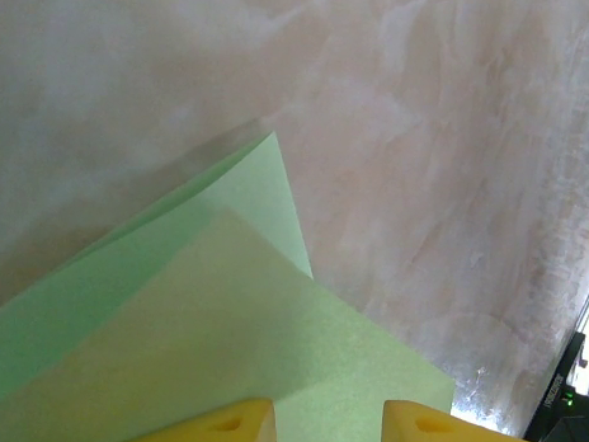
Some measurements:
| farther from viewpoint the point at <83, 233> vs the point at <475, 330> | The point at <475, 330>. |
| camera depth of the point at <489, 210> | 187 millimeters. |
| camera depth of the point at <399, 418> | 79 millimeters. |
| real distance the point at <475, 330> to the point at <83, 233> | 180 millimeters. |
